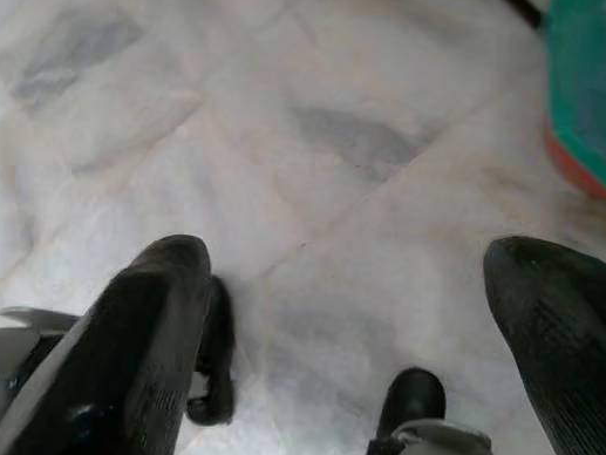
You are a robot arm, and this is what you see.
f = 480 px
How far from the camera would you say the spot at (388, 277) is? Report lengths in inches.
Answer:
25.1
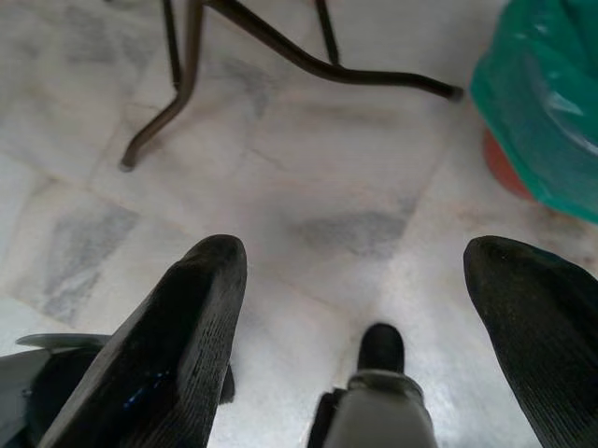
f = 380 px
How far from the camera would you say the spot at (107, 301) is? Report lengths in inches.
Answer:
28.0
